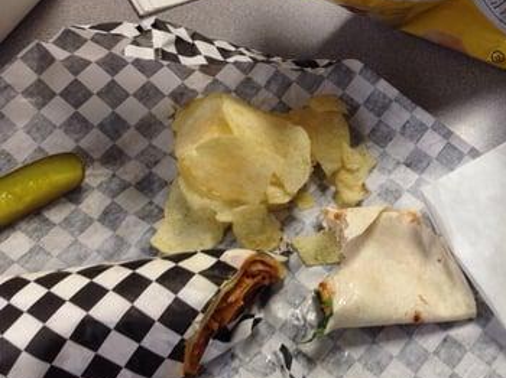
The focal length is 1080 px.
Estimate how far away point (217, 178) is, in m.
0.570
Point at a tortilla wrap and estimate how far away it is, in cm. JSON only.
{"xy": [391, 273], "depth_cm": 56.8}
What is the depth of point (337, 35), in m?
0.658
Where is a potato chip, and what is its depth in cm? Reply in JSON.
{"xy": [273, 143], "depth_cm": 58.6}
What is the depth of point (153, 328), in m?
0.531
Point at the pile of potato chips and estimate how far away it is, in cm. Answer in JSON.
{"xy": [253, 169], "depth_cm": 57.4}
